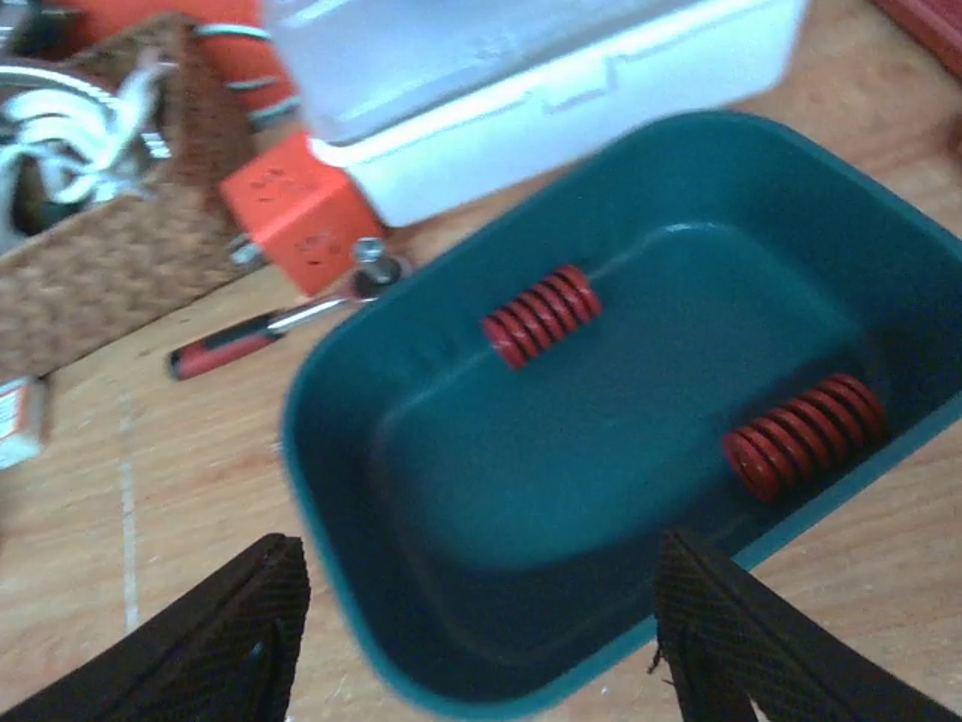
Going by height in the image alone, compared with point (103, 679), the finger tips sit higher.
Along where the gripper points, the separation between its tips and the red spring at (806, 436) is 4.4 inches.
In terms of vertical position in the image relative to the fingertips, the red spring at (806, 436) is further up.
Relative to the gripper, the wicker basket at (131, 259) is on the left.
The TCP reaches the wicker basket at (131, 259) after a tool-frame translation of 7.7 inches to the left, 0.9 inches down and 9.3 inches forward.
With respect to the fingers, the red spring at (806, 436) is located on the right.
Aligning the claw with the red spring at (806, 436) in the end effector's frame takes 4.7 inches to the right and 2.0 inches down.
